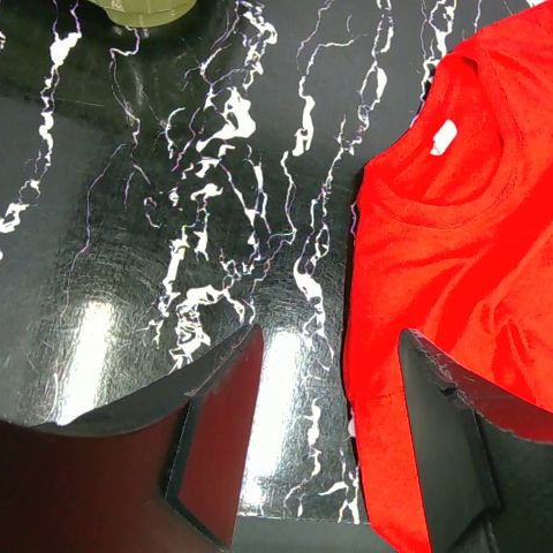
i'm wondering: would 160 millimeters forward leave the fingertips short of the red cloth near x=537, y=247?
a. Yes
b. No
a. Yes
I need the red cloth near x=537, y=247 at the small white label. Do I move it left or right in the picture?
a. right
b. left
b. left
Considering only the vertical axis of the image, is the red cloth near x=537, y=247 down or up from the small white label?
a. down
b. up
a. down
Would advancing the gripper 120 millimeters along its pointing direction carry the fingertips beyond the point level with the small white label?
a. No
b. Yes
a. No
